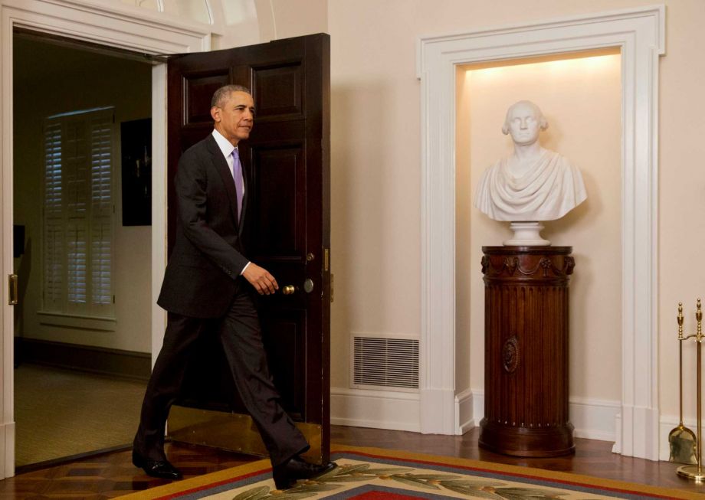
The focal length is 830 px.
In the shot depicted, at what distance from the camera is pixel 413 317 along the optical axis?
5055 millimetres

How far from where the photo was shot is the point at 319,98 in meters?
4.02

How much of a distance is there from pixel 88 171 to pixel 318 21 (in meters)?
3.24

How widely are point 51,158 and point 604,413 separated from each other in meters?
5.65

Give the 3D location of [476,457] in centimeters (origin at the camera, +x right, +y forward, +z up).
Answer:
(65, 434, -108)

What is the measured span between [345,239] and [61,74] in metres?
4.03

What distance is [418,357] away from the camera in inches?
198

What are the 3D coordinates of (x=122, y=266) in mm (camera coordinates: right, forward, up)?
(-2000, 7207, -146)

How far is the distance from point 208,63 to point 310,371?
174 centimetres

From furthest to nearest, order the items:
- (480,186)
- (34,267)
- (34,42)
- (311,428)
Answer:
1. (34,267)
2. (34,42)
3. (480,186)
4. (311,428)

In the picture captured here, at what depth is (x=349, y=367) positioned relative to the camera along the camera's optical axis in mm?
5234

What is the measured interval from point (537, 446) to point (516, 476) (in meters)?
0.56

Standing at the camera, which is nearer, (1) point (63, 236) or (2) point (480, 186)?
(2) point (480, 186)

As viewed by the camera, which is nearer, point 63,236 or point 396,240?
point 396,240

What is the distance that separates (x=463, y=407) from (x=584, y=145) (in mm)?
1732

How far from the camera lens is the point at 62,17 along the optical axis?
4.05 m

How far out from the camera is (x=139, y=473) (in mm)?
3926

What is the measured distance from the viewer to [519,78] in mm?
5102

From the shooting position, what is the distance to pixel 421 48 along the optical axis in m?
4.98

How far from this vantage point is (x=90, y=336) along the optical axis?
24.6ft

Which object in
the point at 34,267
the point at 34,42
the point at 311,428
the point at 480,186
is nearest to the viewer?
the point at 311,428

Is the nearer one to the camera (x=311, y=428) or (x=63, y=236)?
(x=311, y=428)

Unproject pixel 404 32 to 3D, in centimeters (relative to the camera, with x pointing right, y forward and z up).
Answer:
(32, 508, 133)
